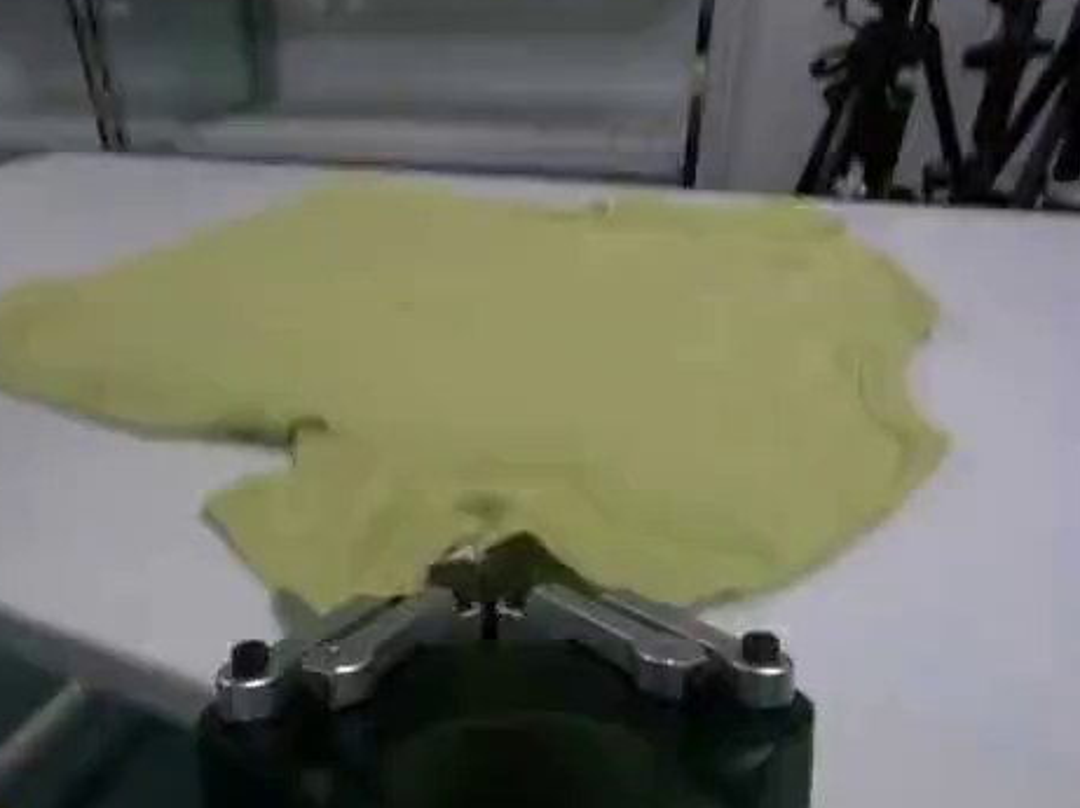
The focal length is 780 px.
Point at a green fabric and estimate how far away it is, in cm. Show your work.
Position in the image: (600, 375)
Endpoints: (37, 400), (904, 383)
Apparent size = √((904 − 37)² + (400 − 383)²) = 867 px
Physical size ≈ 41.0 cm
Distance = focal length × physical size / apparent size = 780 × 41.0 / 867 = 36.9 cm
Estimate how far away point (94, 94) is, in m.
1.27
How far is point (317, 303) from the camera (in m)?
0.48
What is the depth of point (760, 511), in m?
0.28
